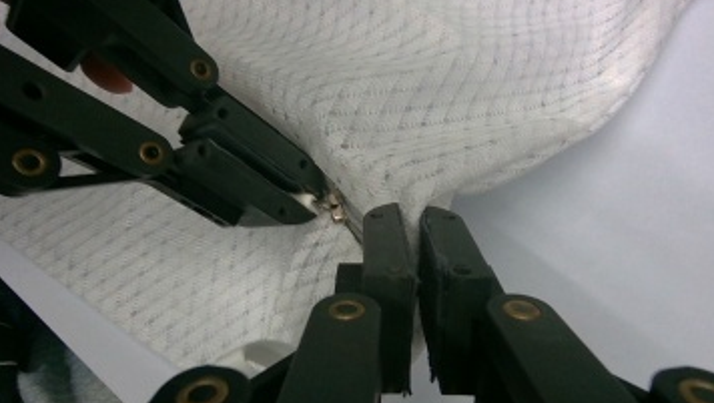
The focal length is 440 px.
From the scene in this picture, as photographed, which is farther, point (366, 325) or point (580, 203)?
point (580, 203)

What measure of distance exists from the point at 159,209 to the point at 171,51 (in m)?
0.08

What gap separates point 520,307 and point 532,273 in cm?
8.2

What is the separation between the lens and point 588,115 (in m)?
0.14

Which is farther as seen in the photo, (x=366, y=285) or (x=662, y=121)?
(x=662, y=121)

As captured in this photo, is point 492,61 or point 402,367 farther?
point 492,61

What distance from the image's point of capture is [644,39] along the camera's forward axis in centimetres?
15.5

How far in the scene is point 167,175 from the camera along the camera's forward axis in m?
0.10

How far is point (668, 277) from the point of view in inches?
5.46

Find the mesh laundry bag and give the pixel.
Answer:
[430, 87]

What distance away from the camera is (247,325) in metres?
0.14

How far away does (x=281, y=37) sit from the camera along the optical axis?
15.8 cm

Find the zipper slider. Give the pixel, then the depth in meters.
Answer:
[335, 211], 0.112 meters

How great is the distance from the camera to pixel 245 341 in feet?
0.43

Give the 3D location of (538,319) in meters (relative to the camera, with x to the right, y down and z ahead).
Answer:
(0.028, 0.018, 0.065)

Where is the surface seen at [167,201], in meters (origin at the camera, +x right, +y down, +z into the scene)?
(-0.070, 0.000, 0.164)

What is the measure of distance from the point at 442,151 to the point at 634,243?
82 millimetres

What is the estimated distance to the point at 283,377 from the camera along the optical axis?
0.06 m

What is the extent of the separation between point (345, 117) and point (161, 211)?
0.297ft
